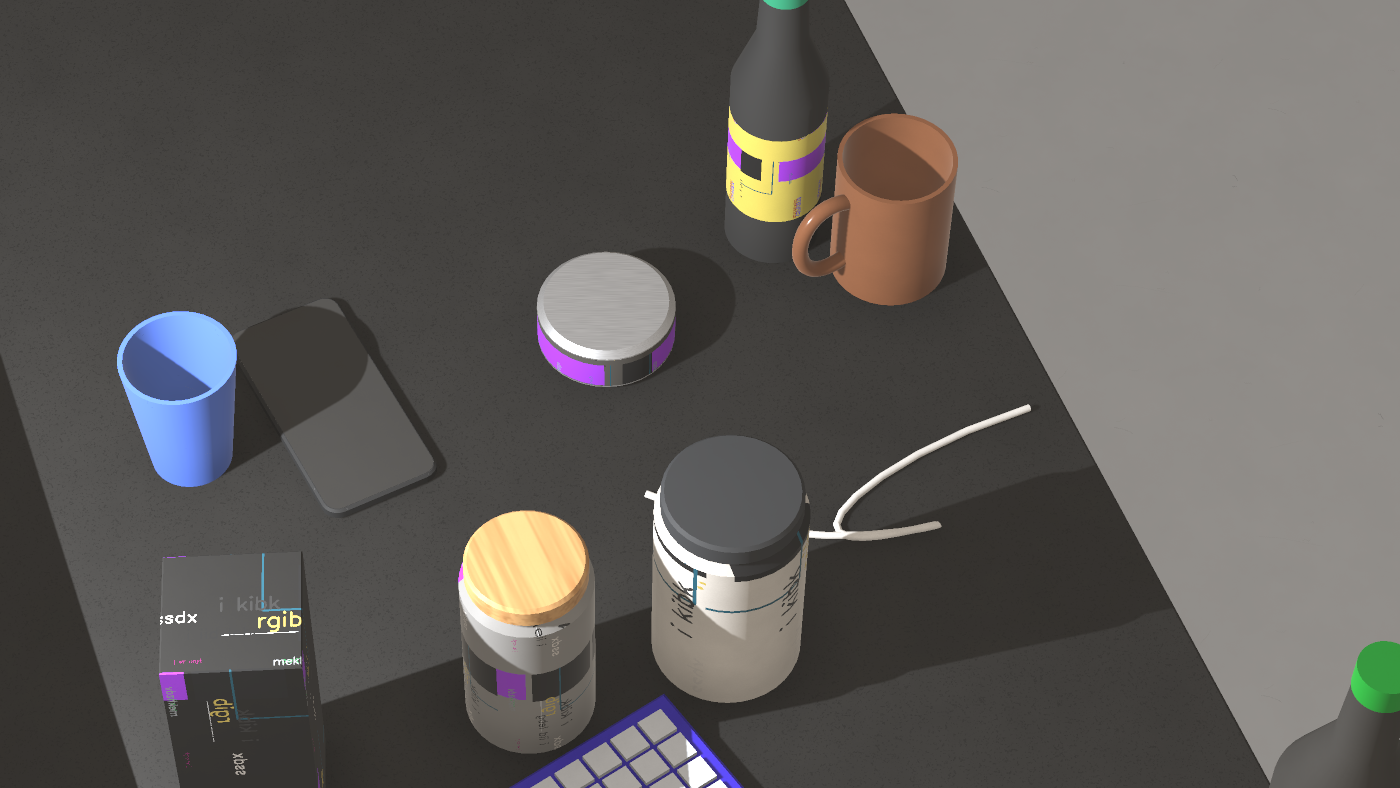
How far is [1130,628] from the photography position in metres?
2.03

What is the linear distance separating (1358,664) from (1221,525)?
1359mm

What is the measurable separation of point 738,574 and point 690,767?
13.0 cm

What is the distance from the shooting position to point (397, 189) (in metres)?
2.22

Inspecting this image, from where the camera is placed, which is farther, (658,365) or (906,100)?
(906,100)

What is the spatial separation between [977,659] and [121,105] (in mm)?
682

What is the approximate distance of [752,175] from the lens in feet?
6.99

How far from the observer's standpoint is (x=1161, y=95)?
3.31 metres

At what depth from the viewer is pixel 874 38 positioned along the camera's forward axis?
3.35 meters

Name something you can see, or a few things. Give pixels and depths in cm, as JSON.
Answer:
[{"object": "jar", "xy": [528, 631], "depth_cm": 186.7}, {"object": "can", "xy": [606, 319], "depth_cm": 211.6}]

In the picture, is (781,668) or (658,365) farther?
(658,365)

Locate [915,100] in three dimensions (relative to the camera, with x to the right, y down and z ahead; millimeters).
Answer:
(205, -279, 3303)

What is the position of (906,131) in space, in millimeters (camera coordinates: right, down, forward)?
(128, -162, 2148)

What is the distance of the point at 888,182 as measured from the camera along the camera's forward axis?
7.176 feet

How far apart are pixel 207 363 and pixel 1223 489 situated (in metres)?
1.23

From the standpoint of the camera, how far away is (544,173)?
2233 millimetres

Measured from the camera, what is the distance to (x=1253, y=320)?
3148mm

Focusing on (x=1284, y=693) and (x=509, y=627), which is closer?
(x=509, y=627)
